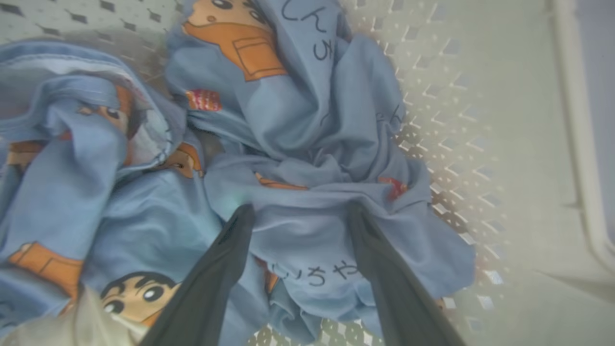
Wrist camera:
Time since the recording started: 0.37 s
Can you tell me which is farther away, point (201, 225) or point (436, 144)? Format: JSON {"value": "point (436, 144)"}
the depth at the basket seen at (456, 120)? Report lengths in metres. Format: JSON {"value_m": 0.182}
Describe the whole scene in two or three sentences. Crumpled blue fabric printed with cartoon faces lies on a pale surface dotted with small holes, which looks like the bottom of a basket or bin. Two dark gripper fingers reach in from the bottom of the picture over the fabric. The image is hazy, and a pale wall or edge runs along the right side.
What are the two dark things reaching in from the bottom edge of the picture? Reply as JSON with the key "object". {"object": "gripper fingers"}
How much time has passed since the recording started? 0.37 s have passed since the recording started.
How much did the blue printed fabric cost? The photo doesn't show what the fabric cost, so I can't tell.
